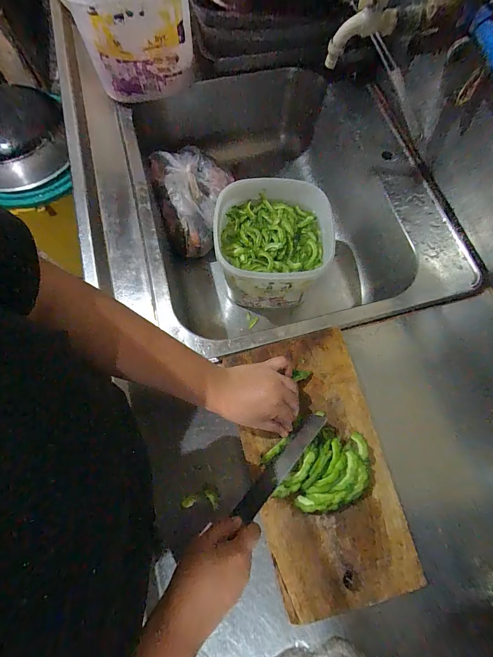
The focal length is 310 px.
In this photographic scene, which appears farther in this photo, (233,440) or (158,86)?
(158,86)

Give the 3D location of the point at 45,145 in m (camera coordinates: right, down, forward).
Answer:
(-0.589, -0.536, 0.895)

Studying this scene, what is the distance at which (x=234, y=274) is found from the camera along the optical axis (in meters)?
0.547

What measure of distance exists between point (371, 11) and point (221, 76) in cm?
38.2

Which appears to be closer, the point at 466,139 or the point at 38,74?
the point at 466,139

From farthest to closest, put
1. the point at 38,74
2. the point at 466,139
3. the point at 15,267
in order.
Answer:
the point at 38,74 > the point at 466,139 > the point at 15,267

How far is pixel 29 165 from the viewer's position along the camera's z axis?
0.881 metres

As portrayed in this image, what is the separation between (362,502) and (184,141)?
81.2 cm

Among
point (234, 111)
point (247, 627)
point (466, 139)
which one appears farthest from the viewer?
point (234, 111)

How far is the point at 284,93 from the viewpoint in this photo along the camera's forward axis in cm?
70.0

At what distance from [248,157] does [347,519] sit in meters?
0.826

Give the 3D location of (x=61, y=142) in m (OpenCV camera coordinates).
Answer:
(-0.550, -0.552, 0.908)

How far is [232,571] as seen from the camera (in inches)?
12.07

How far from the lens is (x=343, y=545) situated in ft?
1.258

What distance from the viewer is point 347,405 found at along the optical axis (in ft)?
1.413

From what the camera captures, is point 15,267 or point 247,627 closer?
point 15,267

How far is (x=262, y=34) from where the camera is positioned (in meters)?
0.591

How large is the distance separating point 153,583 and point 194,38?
2.751 ft

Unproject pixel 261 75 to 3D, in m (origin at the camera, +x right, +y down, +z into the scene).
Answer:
(0.033, -0.551, 0.665)

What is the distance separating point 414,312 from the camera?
1.660 feet

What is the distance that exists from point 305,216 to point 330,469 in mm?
476

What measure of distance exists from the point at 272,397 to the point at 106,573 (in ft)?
0.775

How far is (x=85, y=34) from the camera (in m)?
0.528
